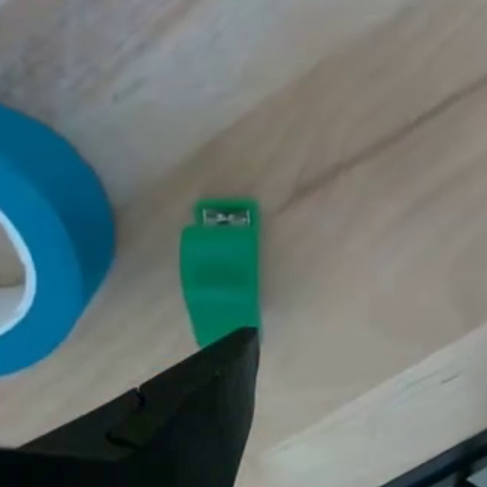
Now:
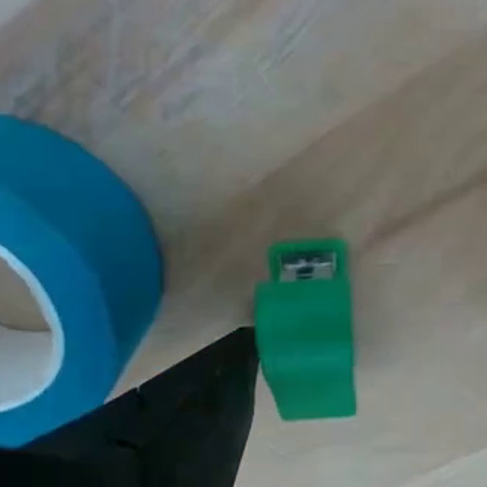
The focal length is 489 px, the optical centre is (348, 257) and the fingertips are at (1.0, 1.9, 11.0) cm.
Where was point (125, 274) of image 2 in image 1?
[87, 230]
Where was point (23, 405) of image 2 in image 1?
out of view
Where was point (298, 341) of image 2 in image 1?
[216, 279]
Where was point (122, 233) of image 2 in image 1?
[83, 196]
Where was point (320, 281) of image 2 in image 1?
[236, 228]
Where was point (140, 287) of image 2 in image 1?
[98, 241]
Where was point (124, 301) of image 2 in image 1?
[84, 248]
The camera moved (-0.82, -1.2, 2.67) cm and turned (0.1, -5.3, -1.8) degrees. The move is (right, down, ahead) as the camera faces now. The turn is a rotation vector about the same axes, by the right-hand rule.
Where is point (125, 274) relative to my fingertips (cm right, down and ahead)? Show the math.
Same point in image 1: (87, 230)
Lens distortion: small
Corrected for the turn = (87, 230) rotated by (-0.1, 5.3, 1.8) degrees = (143, 225)
Shift in y = 225 - 274 = -49 px
Pixels from centre = 225 - 257 = -32 px
Depth = (focal length · move down - pixels from centre · move ahead) / shift = (489 · (-1.2) - (-32) · 2.67) / (-49) = (-586.8 - (-85.44)) / (-49) = -501.36 / (-49) = 10.2 cm
Right of the camera = (x - centre x) · depth / focal length = (125 - 348) · 10.2 / 489 = -4.7 cm
Down from the camera = (y - centre y) · depth / focal length = (274 - 257) · 10.2 / 489 = 0.4 cm
From the fingertips = (right, down, depth) - fingertips = (-4.7, 0.4, 10.2) - (1.0, 1.9, 11.0) = (-5.7, -1.5, -0.8) cm
Between the fingers? no
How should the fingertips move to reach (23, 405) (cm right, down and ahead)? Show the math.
Same point in image 1: out of view, so can't triangulate
Depth ≈ 9.5 cm
Right of the camera = (x - centre x) · depth / focal length = (23 - 348) · 9.5 / 489 = -6.3 cm
Down from the camera = (y - centre y) · depth / focal length = (405 - 257) · 9.5 / 489 = 2.9 cm
From the fingertips = (right, down, depth) - fingertips = (-6.3, 2.9, 9.5) - (1.0, 1.9, 11.0) = (-7.3, 1.0, -1.5) cm
Between the fingers? no
